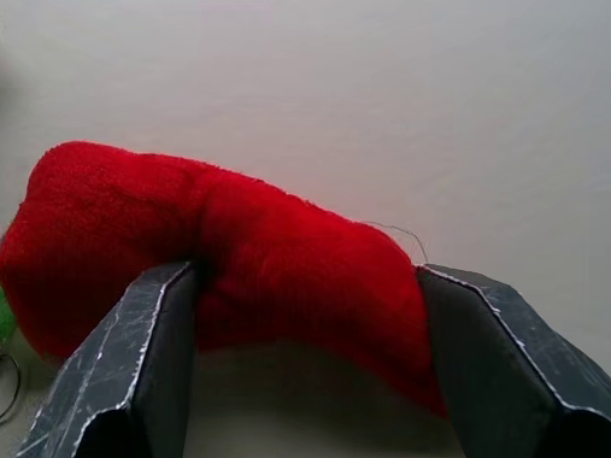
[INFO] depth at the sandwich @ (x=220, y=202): not in the image
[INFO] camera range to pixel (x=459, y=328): 83 mm
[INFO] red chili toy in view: Y
